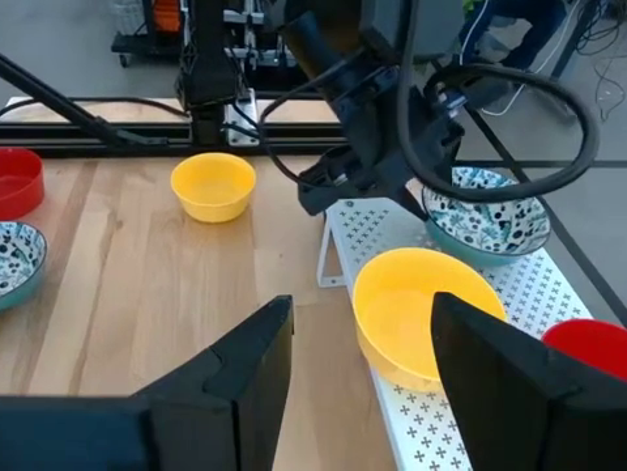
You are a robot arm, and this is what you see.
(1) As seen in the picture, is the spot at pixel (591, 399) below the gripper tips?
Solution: Yes.
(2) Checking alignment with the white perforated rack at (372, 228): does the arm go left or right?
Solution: Right.
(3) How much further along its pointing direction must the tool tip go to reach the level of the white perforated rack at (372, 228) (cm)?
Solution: 31.9 cm.
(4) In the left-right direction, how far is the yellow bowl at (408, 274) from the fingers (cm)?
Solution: 6.7 cm to the right.
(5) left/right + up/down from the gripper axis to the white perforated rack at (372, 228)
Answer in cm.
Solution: 4.5 cm to the right, 8.9 cm down.
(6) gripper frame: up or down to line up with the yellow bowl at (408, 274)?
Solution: Down.
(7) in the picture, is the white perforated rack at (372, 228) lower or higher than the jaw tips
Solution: Higher.
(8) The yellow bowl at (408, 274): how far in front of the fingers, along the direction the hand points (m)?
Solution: 0.239 m.
